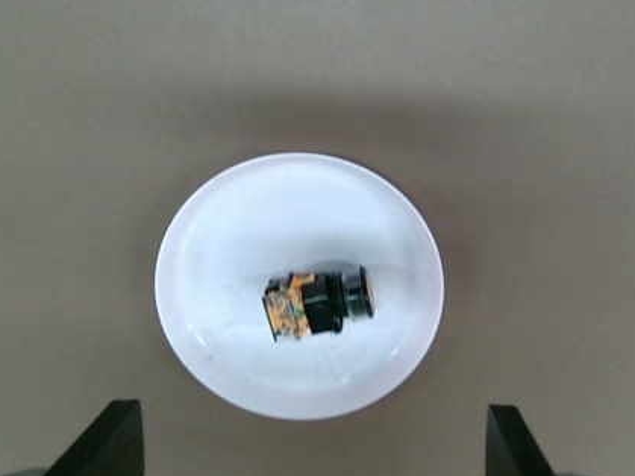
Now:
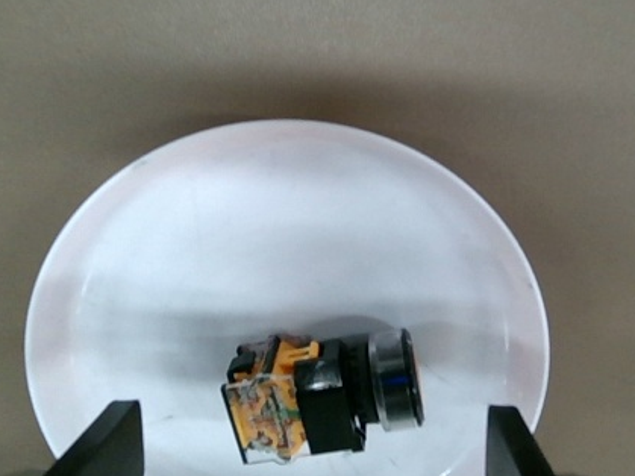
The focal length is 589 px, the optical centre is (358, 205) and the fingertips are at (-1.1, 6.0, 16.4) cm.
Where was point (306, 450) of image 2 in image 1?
[309, 333]
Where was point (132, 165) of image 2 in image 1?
[212, 180]
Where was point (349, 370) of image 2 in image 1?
[331, 288]
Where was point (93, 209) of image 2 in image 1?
[191, 204]
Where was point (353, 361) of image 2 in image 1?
[333, 283]
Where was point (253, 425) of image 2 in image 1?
[280, 319]
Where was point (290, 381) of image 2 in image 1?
[299, 293]
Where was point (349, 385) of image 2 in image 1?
[332, 298]
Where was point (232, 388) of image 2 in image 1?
[267, 298]
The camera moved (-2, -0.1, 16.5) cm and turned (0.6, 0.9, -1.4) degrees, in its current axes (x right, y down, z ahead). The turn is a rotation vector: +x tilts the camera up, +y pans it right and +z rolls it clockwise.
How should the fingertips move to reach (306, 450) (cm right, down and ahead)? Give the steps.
Same point in image 1: (309, 333)
Lens distortion: small
Corrected for the turn = (309, 333) rotated by (-0.6, -0.9, 1.4) degrees = (296, 338)
Disparity in y = 338 - 450 = -112 px
Pixels from centre = 338 - 205 = 133 px
Depth = (focal length · move down - pixels from centre · move ahead) / disparity = (589 · (-0.1) - 133 · 16.5) / (-112) = (-58.9 - 2194.5) / (-112) = -2253.4 / (-112) = 20.1 cm
Right of the camera = (x - centre x) · depth / focal length = (306 - 358) · 20.1 / 589 = -1.8 cm
Down from the camera = (y - centre y) · depth / focal length = (450 - 205) · 20.1 / 589 = 8.4 cm
Offset = (right, down, depth) - fingertips = (-1.8, 8.4, 20.1) - (-1.1, 6.0, 16.4) = (-0.7, 2.4, 3.7) cm
Is that point where the fingertips would close? no
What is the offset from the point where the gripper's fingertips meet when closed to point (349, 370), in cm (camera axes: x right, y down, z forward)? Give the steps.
Same point in image 1: (331, 288)
Lens distortion: small
Corrected for the turn = (331, 288) rotated by (-0.6, -0.9, 1.4) degrees = (320, 294)
Disparity in y = 294 - 370 = -76 px
Pixels from centre = 294 - 205 = 89 px
Depth = (focal length · move down - pixels from centre · move ahead) / disparity = (589 · (-0.1) - 89 · 16.5) / (-76) = (-58.9 - 1468.5) / (-76) = -1527.4 / (-76) = 20.1 cm
Right of the camera = (x - centre x) · depth / focal length = (349 - 358) · 20.1 / 589 = -0.3 cm
Down from the camera = (y - centre y) · depth / focal length = (370 - 205) · 20.1 / 589 = 5.6 cm
Offset = (right, down, depth) - fingertips = (-0.3, 5.6, 20.1) - (-1.1, 6.0, 16.4) = (0.8, -0.4, 3.7) cm
Is that point where the fingertips would close? no
